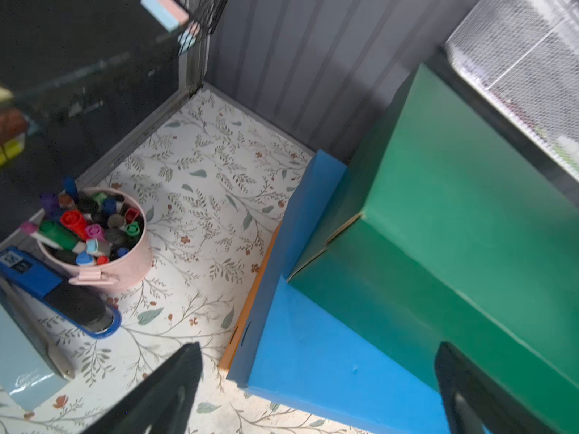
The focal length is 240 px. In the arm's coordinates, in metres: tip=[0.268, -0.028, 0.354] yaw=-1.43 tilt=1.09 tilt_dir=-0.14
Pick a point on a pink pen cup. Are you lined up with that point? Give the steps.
Pink pen cup: pixel (114, 276)
Where the gripper would land, going straight down: (205, 371)
Offset right in the picture ~ -0.132 m
Offset up in the picture ~ 0.090 m
Picture right, in the arm's axes = (cos(yaw), sin(yaw)) = (cos(-1.43), sin(-1.43)) = (0.140, -0.990)
Picture up, in the arm's axes = (-sin(yaw), cos(yaw)) = (0.990, 0.140)
Move = offset right * picture right + offset up * picture up = -0.132 * (0.140, -0.990) + 0.090 * (0.990, 0.140) = (0.071, 0.143) m
Goal = tip + move = (0.268, -0.028) + (0.071, 0.143) = (0.339, 0.115) m
Distance to move = sqrt(0.071**2 + 0.143**2) = 0.160 m
Lined up (within 0.02 m)? 0.160 >= 0.02, so no
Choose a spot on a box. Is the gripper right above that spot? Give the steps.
Box: pixel (452, 250)
Where the gripper would land, going straight down: (205, 371)
Offset right in the picture ~ 0.083 m
Offset up in the picture ~ 0.051 m
Picture right, in the arm's axes = (cos(yaw), sin(yaw)) = (cos(-1.43), sin(-1.43)) = (0.140, -0.990)
Picture up, in the arm's axes = (-sin(yaw), cos(yaw)) = (0.990, 0.140)
Move = offset right * picture right + offset up * picture up = 0.083 * (0.140, -0.990) + 0.051 * (0.990, 0.140) = (0.062, -0.075) m
Goal = tip + move = (0.268, -0.028) + (0.062, -0.075) = (0.330, -0.103) m
Distance to move = sqrt(0.062**2 + (-0.075)**2) = 0.097 m
Lined up (within 0.02 m)? 0.097 >= 0.02, so no
